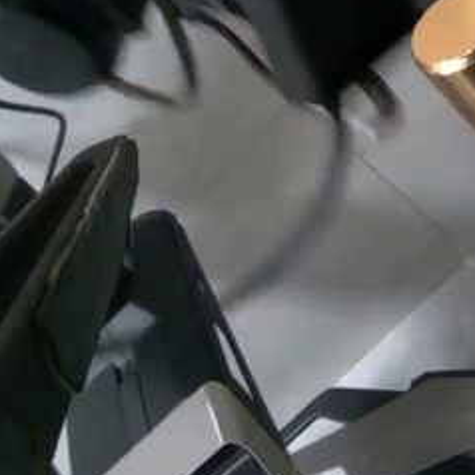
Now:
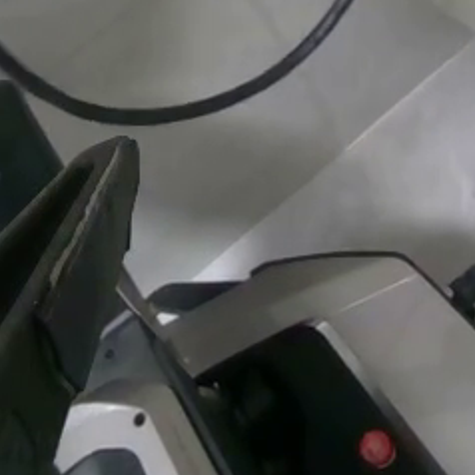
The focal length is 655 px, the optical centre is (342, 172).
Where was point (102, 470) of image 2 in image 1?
out of view
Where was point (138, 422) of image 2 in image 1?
out of view
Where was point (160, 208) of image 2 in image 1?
[330, 285]
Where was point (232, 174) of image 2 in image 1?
[400, 250]
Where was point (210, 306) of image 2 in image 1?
[372, 414]
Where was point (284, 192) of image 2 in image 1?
[456, 265]
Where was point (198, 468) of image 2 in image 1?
out of view
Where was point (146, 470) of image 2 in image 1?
out of view
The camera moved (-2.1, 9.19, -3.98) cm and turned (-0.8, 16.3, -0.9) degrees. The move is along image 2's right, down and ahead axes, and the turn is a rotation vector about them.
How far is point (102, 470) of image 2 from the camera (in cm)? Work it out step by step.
Match in image 1: out of view, so can't triangulate
Depth by eye: about 36.3 cm
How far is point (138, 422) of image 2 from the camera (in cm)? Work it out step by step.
Match in image 1: out of view, so can't triangulate
Depth by eye: about 37.2 cm
